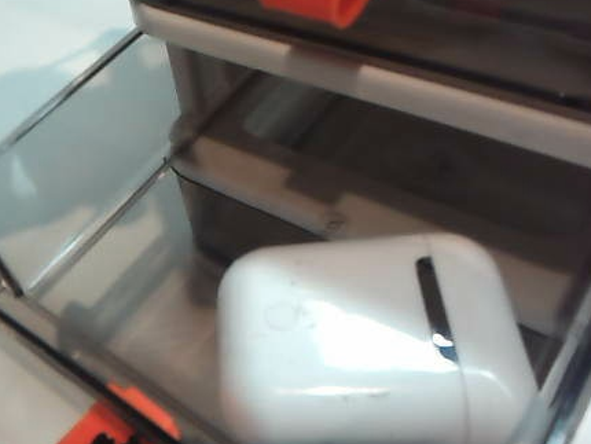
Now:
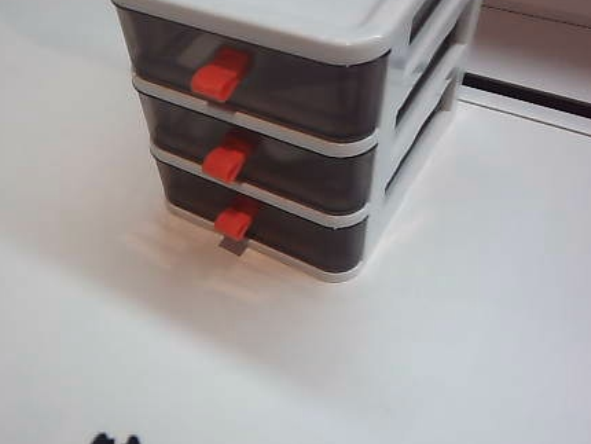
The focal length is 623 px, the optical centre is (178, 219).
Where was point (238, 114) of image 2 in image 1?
[364, 73]
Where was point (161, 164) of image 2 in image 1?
[187, 182]
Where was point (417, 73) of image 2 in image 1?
out of view
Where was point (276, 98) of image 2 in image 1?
[483, 21]
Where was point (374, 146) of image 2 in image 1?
out of view
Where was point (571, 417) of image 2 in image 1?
out of view
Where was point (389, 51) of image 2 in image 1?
out of view
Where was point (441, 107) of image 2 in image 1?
out of view
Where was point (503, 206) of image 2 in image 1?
out of view
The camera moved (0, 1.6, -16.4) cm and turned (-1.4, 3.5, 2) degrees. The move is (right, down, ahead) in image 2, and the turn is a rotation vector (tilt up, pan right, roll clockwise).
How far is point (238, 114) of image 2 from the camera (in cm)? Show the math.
Same point in image 1: (364, 73)
Lens distortion: small
Corrected for the turn = (364, 73) rotated by (1.4, -3.5, -2) degrees = (319, 54)
Disparity in x = 319 - 238 = 81 px
Pixels from centre = 319 - 178 = 141 px
Depth = (focal length * move right - pixels from centre * move ahead) / disparity = (623 * 0 - 141 * (-16.4)) / 81 = (0 - (-2312.4)) / 81 = 2312.4 / 81 = 28.5 cm
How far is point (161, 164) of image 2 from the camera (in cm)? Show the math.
Same point in image 1: (187, 182)
Lens distortion: small
Corrected for the turn = (187, 182) rotated by (1.4, -3.5, -2) degrees = (147, 167)
Disparity in x = 147 - 161 = -14 px
Pixels from centre = 147 - 178 = -31 px
Depth = (focal length * move right - pixels from centre * move ahead) / disparity = (623 * 0 - (-31) * (-16.4)) / (-14) = (0 - 508.4) / (-14) = -508.4 / (-14) = 36.3 cm
